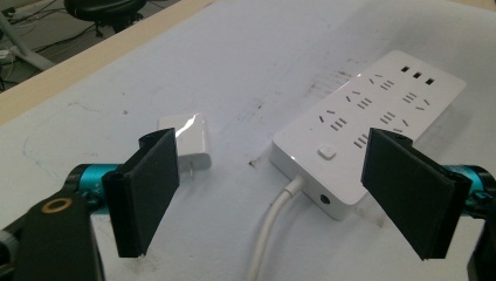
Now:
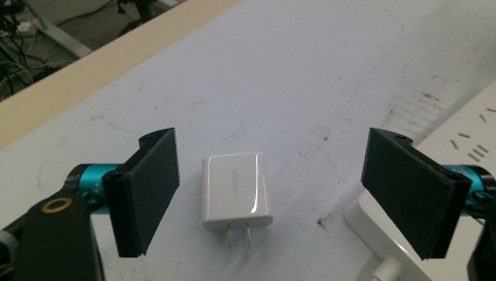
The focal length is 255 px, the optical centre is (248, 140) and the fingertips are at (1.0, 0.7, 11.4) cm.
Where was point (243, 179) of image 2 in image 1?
[186, 130]
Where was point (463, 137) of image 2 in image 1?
[355, 94]
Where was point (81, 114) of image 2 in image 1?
[60, 101]
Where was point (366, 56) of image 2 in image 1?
[297, 48]
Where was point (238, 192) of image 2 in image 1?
[182, 139]
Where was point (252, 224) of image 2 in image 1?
[195, 164]
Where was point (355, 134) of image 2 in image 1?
[282, 102]
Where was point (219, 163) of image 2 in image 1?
[167, 121]
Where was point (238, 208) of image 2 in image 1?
[182, 150]
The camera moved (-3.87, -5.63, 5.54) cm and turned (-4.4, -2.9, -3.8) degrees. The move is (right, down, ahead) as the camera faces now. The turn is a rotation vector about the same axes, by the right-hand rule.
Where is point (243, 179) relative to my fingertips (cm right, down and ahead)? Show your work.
In image 1: (186, 130)
Lens distortion: small
Without the rotation = (186, 130) rotated by (4.4, 2.9, 3.8) degrees = (201, 107)
Shift in y = 107 − 179 = -72 px
Pixels from centre = 107 − 140 = -33 px
Depth = (focal length × move down − pixels from centre × move ahead) / shift = (255 × (-5.63) − (-33) × 5.54) / (-72) = (-1435.65 − (-182.82)) / (-72) = -1252.83 / (-72) = 17.4 cm
Right of the camera = (x − centre x) × depth / focal length = (243 − 248) × 17.4 / 255 = -0.3 cm
Down from the camera = (y − centre y) × depth / focal length = (179 − 140) × 17.4 / 255 = 2.7 cm
Offset = (right, down, depth) − fingertips = (-0.3, 2.7, 17.4) − (1.0, 0.7, 11.4) = (-1.3, 2.0, 6.0) cm
Would the fingertips close on that exact spot? no
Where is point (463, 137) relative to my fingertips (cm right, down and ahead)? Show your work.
In image 1: (355, 94)
Lens distortion: small
Without the rotation = (355, 94) rotated by (4.4, 2.9, 3.8) degrees = (376, 80)
Shift in x = 376 − 463 = -87 px
Pixels from centre = 376 − 248 = 128 px
Depth = (focal length × move right − pixels from centre × move ahead) / shift = (255 × (-3.87) − 128 × 5.54) / (-87) = (-986.85 − 709.12) / (-87) = -1695.97 / (-87) = 19.5 cm
Right of the camera ≈ 16.7 cm
Down from the camera ≈ -0.2 cm
Offset = (right, down, depth) − fingertips = (16.7, -0.2, 19.5) − (1.0, 0.7, 11.4) = (15.7, -0.9, 8.1) cm
Would the fingertips close on that exact spot? no
